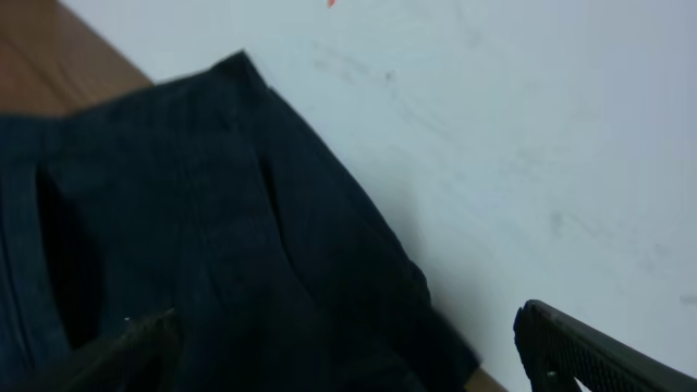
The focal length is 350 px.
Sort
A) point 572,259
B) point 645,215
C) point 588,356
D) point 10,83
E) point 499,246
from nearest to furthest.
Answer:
point 588,356 < point 645,215 < point 572,259 < point 499,246 < point 10,83

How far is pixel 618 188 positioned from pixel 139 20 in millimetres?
403

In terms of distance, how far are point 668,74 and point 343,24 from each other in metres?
0.160

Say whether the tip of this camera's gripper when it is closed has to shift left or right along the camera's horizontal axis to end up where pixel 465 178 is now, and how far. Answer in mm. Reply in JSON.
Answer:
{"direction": "right", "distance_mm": 69}

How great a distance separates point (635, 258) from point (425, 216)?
0.373 feet

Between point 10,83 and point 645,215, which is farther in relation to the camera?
point 10,83

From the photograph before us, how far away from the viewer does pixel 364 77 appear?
0.723 ft

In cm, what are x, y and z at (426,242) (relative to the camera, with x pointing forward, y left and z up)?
(24.8, -5.3, -3.2)

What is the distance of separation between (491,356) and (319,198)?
0.172m

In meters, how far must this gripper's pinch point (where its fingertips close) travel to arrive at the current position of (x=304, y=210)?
0.136

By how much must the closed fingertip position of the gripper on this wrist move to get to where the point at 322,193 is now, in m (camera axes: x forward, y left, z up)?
(0.136, 0.017, 0.036)

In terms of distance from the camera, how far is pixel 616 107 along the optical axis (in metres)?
0.154

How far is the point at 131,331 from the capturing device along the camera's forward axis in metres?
0.075

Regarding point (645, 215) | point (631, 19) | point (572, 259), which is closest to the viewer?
point (631, 19)

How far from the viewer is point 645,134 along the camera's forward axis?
15.2 cm

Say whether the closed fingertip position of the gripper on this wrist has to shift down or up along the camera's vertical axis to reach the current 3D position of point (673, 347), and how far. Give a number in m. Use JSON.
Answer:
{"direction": "down", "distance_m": 0.045}

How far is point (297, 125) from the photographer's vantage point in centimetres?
24.7

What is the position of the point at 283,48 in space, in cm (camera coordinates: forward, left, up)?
(24.7, 4.7, 10.4)

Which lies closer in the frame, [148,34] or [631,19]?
[631,19]

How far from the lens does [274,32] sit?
0.805ft

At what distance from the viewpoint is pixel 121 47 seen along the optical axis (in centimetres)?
37.2

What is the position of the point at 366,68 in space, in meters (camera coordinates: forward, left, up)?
(0.216, -0.009, 0.079)

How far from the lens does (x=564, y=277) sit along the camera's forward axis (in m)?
0.200

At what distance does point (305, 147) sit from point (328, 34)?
73 millimetres

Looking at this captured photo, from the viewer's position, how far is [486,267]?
0.748 feet

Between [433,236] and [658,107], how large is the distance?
5.35 inches

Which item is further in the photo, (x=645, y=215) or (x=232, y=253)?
(x=232, y=253)
